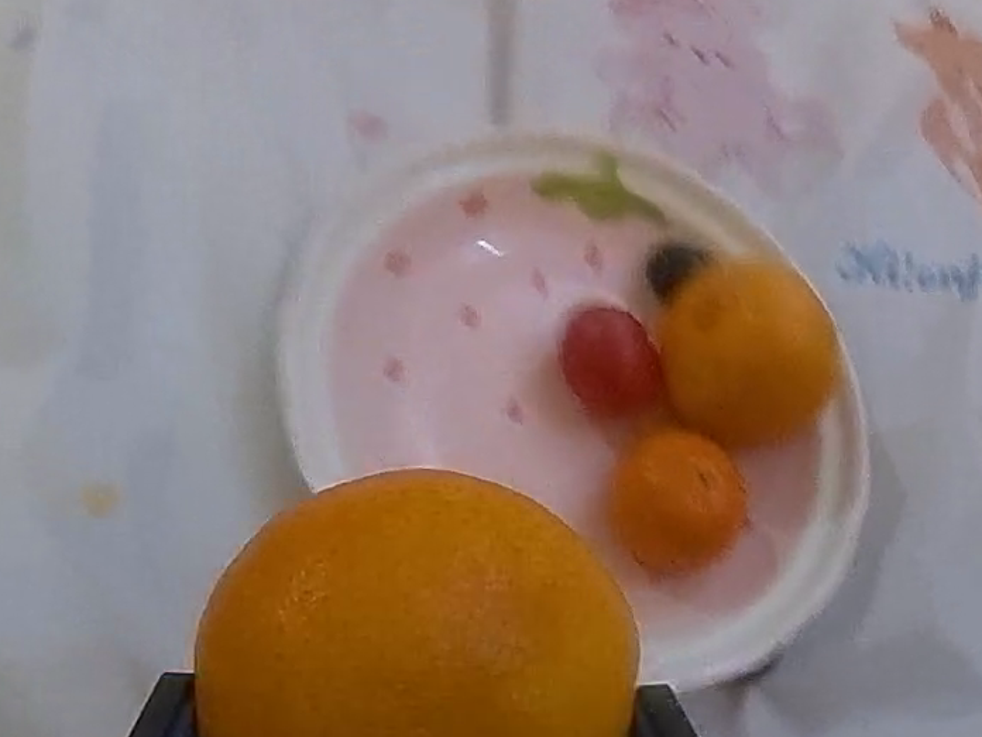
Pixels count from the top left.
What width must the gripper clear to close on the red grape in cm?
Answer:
3.2
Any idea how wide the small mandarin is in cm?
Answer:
4.3
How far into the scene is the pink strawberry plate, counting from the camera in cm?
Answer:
28.2
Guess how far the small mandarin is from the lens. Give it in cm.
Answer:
24.4
